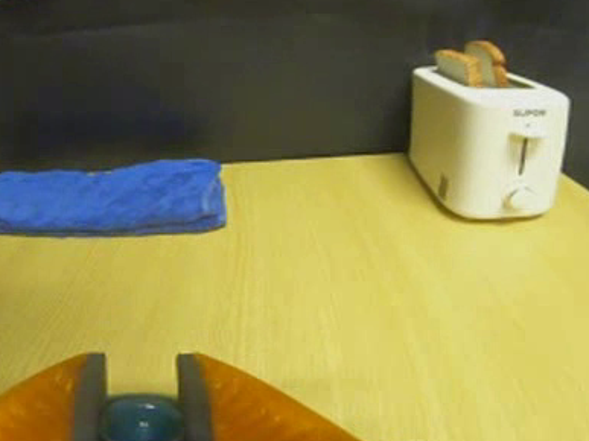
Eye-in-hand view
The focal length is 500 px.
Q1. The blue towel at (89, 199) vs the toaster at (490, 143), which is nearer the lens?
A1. the toaster

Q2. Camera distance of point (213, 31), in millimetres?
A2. ~547 mm

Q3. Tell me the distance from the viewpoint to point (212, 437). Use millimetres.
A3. ~97 mm

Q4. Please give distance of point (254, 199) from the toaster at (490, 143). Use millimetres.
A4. ~301 mm

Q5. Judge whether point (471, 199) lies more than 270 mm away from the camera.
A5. yes

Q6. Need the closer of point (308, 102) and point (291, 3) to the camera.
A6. point (291, 3)

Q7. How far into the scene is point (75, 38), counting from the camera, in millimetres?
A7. ~517 mm

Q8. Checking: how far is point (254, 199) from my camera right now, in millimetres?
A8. ~618 mm

